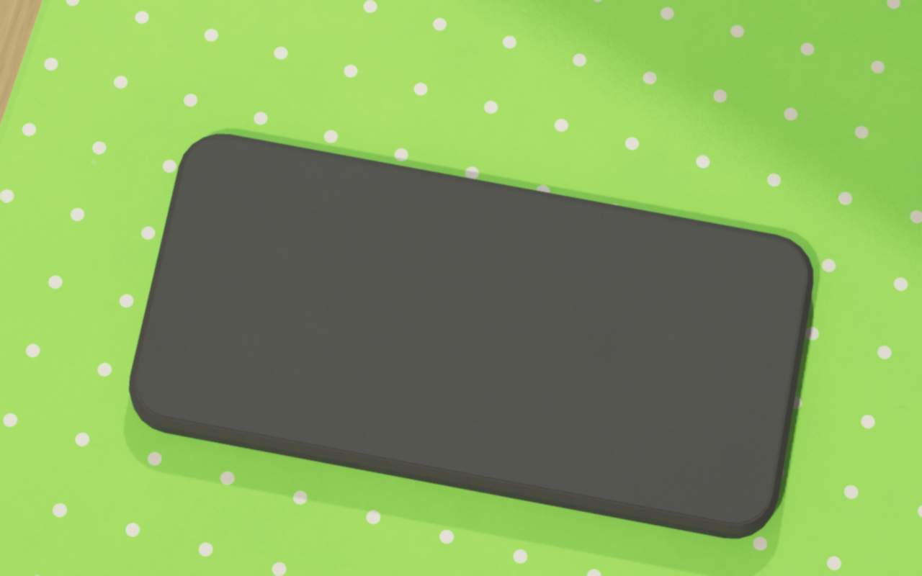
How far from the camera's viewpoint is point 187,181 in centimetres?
70.5

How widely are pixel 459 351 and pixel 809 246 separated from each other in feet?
0.275

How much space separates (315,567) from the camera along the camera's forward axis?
2.251 ft

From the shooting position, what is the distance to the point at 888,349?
70.4cm

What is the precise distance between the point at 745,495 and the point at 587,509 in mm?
34

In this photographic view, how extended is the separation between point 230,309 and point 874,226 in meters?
0.146

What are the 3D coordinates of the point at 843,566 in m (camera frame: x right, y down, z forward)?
(0.083, 0.061, 0.688)

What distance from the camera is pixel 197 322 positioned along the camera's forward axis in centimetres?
69.4

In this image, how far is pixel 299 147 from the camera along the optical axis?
2.326 ft

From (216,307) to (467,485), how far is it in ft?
0.223

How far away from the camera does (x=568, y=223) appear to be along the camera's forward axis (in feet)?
2.306

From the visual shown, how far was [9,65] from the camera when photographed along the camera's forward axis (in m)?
1.551

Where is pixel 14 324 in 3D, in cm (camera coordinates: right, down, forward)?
(-9.9, 0.8, 70.2)

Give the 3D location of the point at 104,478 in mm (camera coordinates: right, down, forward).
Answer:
(-78, 42, 692)

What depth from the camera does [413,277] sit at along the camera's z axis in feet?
2.291

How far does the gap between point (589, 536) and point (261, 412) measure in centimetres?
7.6

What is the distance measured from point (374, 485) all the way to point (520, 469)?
3.3cm

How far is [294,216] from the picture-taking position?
702mm
